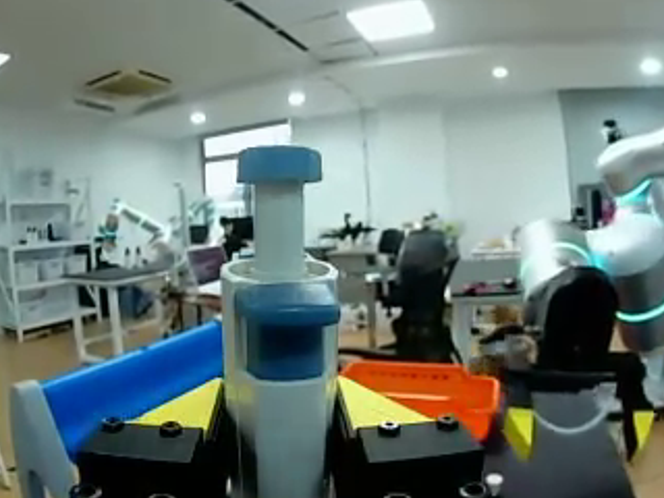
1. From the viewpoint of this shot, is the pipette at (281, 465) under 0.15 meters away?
Yes
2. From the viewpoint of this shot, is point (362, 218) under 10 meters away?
Yes
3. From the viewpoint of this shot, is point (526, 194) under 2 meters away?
No
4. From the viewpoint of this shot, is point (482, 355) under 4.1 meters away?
Yes
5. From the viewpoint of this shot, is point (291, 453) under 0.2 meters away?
Yes
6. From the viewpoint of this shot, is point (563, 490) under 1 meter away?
Yes
